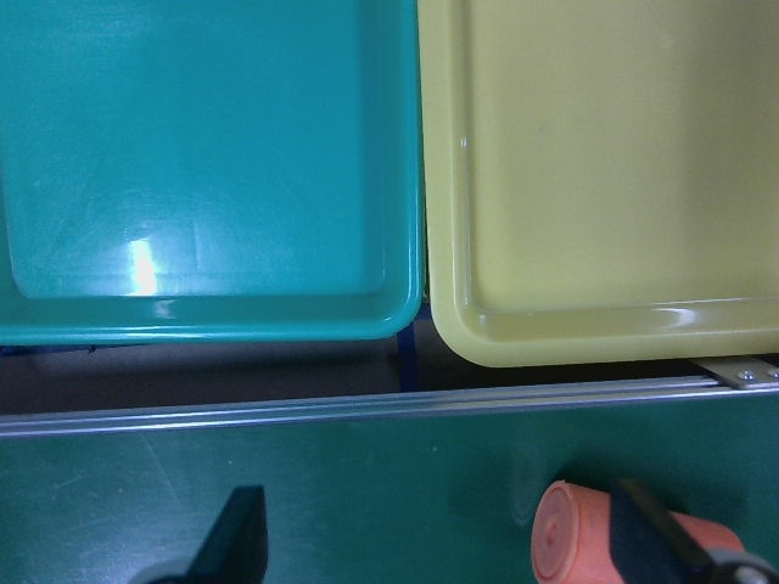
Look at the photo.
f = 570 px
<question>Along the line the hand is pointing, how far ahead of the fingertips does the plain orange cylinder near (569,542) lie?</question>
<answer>Roughly 6.7 centimeters</answer>
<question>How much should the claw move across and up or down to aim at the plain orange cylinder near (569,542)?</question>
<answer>Right: 6.1 centimeters, then down: 5.3 centimeters</answer>
